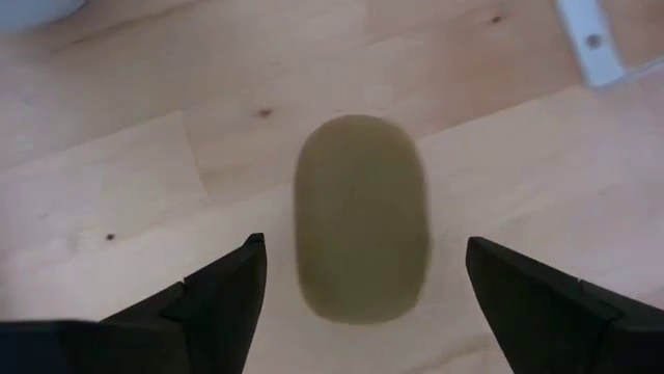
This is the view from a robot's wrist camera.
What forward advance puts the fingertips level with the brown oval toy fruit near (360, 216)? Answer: 3.6 cm
